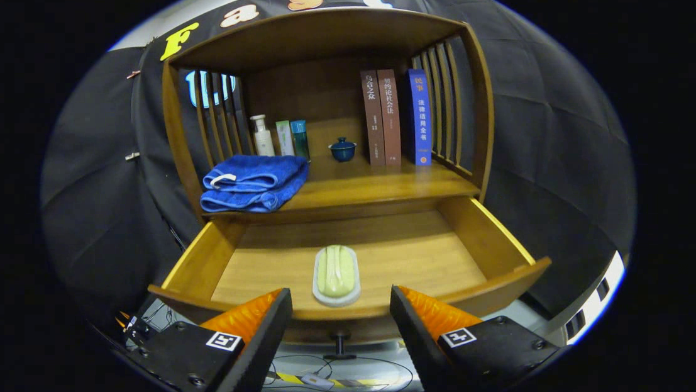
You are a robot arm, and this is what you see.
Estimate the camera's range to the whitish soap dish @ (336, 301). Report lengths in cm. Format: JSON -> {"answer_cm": 26.5}
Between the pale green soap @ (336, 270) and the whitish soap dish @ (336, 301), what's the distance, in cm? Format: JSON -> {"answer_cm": 5.9}
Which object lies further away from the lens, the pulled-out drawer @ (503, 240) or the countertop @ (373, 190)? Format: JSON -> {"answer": "countertop"}
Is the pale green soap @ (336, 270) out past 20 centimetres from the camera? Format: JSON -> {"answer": true}
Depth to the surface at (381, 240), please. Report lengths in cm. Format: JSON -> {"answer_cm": 40.7}
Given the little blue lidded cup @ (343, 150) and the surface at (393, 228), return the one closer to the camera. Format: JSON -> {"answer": "surface at (393, 228)"}
